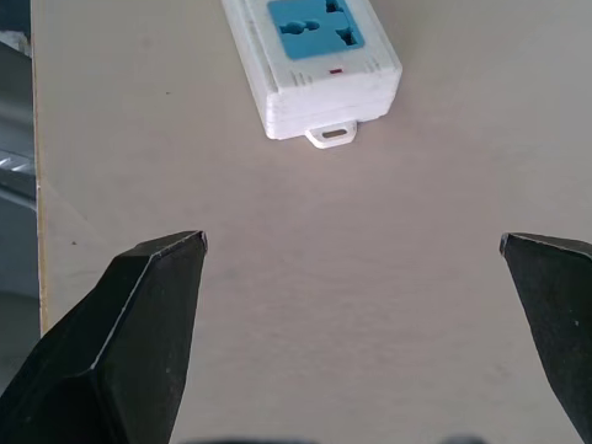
Going by depth from the camera, is the spot at pixel column 545, row 326 the nearer one relative to the spot at pixel column 225, row 183? Format: JSON Answer: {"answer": true}
Report the depth value at the spot at pixel column 362, row 149. [centimetres] Format: JSON Answer: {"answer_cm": 22.3}
which is nearer, the spot at pixel column 134, row 37 or the spot at pixel column 265, row 5
Format: JSON Answer: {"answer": "spot at pixel column 265, row 5"}
I need to know which is nearer the camera, the spot at pixel column 266, row 146 or the spot at pixel column 398, row 363. Format: JSON Answer: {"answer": "spot at pixel column 398, row 363"}
How far from the spot at pixel column 398, row 363 is the spot at pixel column 134, row 37, in centimetres? Format: JSON Answer: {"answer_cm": 19.4}
How far off is the spot at pixel column 545, row 326 from the spot at pixel column 266, row 146, in centimetres? Format: JSON Answer: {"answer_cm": 15.5}
